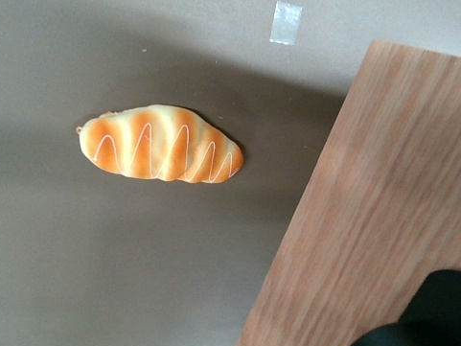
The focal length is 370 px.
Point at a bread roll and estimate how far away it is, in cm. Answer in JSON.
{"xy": [161, 143], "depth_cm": 29.0}
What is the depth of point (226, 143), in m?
0.32
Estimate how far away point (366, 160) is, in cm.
16.7
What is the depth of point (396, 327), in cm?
12.4
